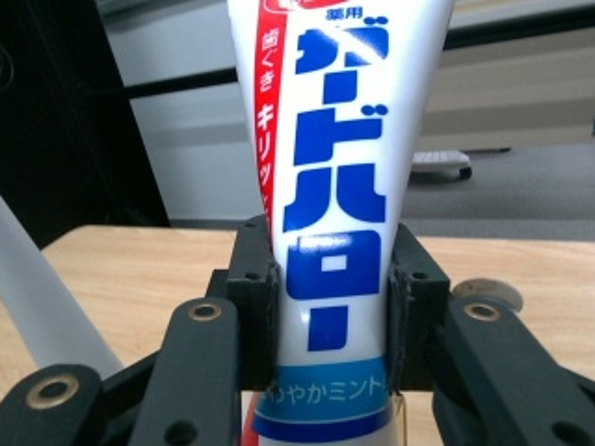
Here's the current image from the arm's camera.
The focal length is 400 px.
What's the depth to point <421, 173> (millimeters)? about 1817 mm
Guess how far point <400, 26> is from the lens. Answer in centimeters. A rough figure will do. about 8 cm
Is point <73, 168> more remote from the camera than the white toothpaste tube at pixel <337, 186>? yes
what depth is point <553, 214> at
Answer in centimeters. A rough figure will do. about 135 cm
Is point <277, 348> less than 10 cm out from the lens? yes
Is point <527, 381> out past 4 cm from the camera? yes
